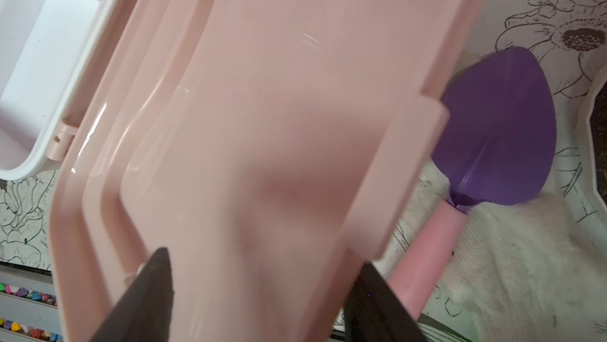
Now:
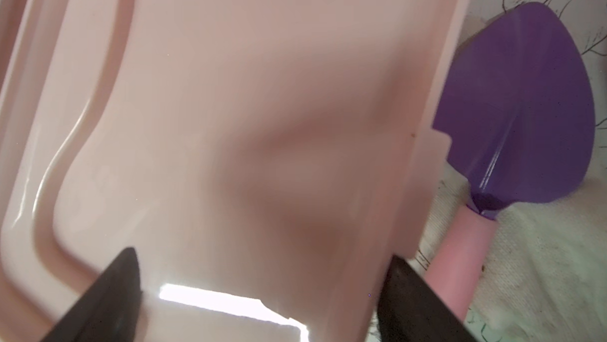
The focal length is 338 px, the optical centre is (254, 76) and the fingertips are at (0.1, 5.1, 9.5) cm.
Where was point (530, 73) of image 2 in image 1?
[510, 104]
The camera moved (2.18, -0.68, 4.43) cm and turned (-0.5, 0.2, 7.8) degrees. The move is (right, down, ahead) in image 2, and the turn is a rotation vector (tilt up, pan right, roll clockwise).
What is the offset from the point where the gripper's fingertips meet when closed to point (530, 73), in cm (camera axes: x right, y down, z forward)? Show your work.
Match in image 1: (510, 104)
Lens distortion: small
With the camera's turn undone = (510, 104) rotated by (0.5, -0.2, -7.8) degrees = (509, 66)
Disparity in x = 509 - 530 = -21 px
Pixels from centre = 509 - 254 = 255 px
Depth = (focal length × move right - pixels from centre × move ahead) / disparity = (338 × 2.18 - 255 × 4.43) / (-21) = (736.84 - 1129.65) / (-21) = -392.81 / (-21) = 18.7 cm
Right of the camera = (x - centre x) × depth / focal length = (530 - 254) × 18.7 / 338 = 15.3 cm
Down from the camera = (y - centre y) × depth / focal length = (73 - 76) × 18.7 / 338 = -0.2 cm
Offset = (right, down, depth) - fingertips = (15.3, -0.2, 18.7) - (0.1, 5.1, 9.5) = (15.2, -5.3, 9.2) cm
Is that point where the fingertips would close? no
